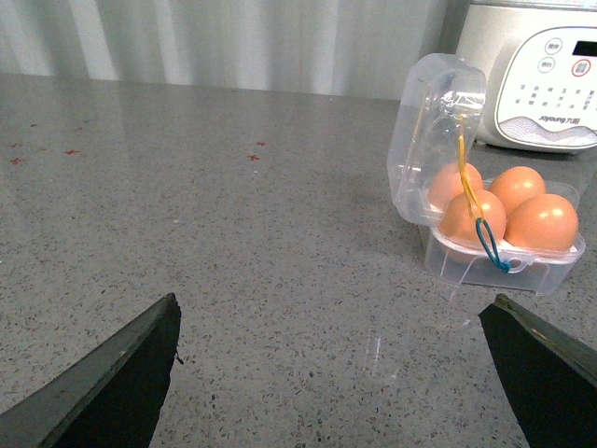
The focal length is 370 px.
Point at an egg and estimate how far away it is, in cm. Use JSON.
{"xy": [544, 223], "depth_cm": 23.0}
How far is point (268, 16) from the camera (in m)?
0.668
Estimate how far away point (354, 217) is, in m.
0.330
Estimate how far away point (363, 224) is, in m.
0.321
